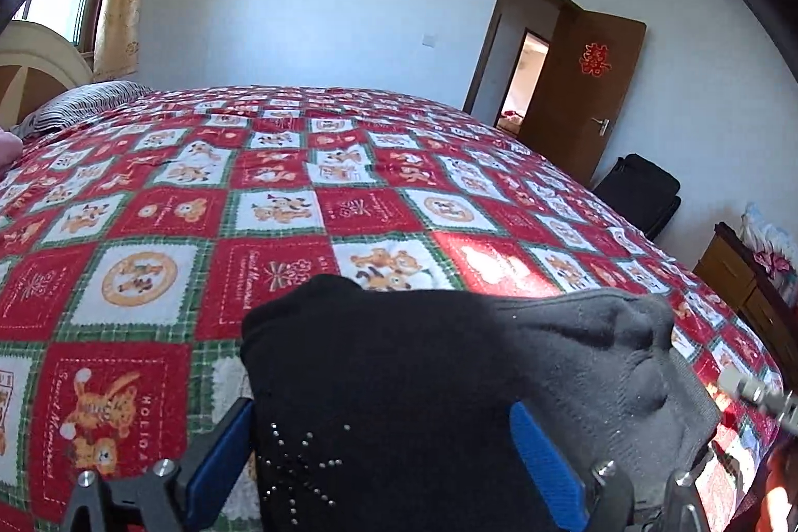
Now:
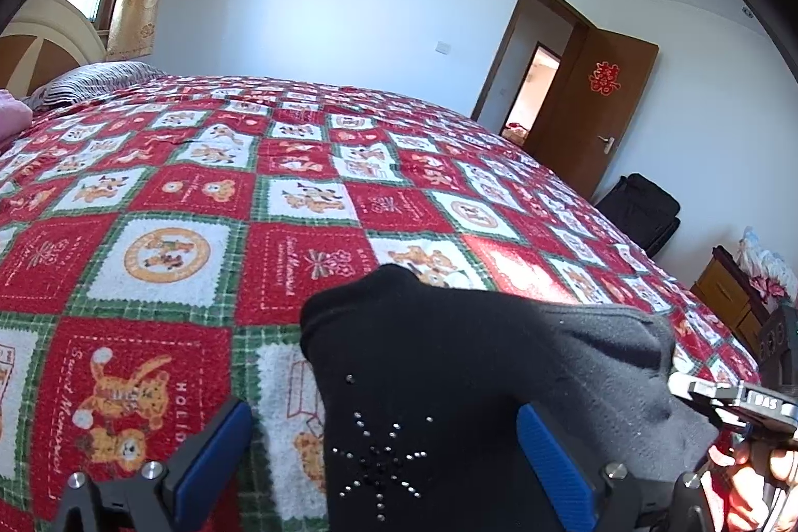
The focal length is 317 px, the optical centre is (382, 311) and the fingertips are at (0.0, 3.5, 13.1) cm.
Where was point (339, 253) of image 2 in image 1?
[300, 262]
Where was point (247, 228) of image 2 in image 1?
[214, 246]
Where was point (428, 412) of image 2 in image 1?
[349, 421]
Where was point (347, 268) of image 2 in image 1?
[305, 277]
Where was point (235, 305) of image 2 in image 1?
[196, 322]
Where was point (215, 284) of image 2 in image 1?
[179, 303]
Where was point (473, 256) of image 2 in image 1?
[441, 254]
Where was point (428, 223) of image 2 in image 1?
[396, 223]
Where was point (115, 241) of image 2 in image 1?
[95, 270]
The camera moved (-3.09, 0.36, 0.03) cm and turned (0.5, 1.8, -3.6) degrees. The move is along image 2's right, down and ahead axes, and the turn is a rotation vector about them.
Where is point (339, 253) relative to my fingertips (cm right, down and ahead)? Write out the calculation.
In image 1: (300, 262)
Lens distortion: small
With the camera's turn undone = (300, 262) rotated by (-0.5, -1.8, 3.6) degrees = (293, 259)
Shift in x = 293 − 339 = -46 px
Pixels from centre = 293 − 382 = -89 px
Depth = (focal length × move right − pixels from centre × move ahead) ÷ shift = (317 × (-3.09) − (-89) × 0.03) ÷ (-46) = (-979.53 − (-2.67)) ÷ (-46) = -976.86 ÷ (-46) = 21.2 cm
Right of the camera = (x − centre x) × depth ÷ focal length = (339 − 382) × 21.2 ÷ 317 = -2.9 cm
Down from the camera = (y − centre y) × depth ÷ focal length = (253 − 311) × 21.2 ÷ 317 = -3.9 cm
Offset = (right, down, depth) − fingertips = (-2.9, -3.9, 21.2) − (0.0, 3.5, 13.1) = (-2.9, -7.4, 8.1) cm
If I closed now, would that point be between the fingertips? no
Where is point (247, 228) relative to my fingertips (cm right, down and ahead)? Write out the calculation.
In image 1: (214, 246)
Lens distortion: too large to triangulate
Depth by eye ≈ 19.3 cm
Right of the camera ≈ -9.0 cm
Down from the camera ≈ -5.5 cm
Offset = (right, down, depth) − fingertips = (-9.0, -5.5, 19.3) − (0.0, 3.5, 13.1) = (-9.0, -9.0, 6.2) cm
If I closed now, would that point be between the fingertips? no
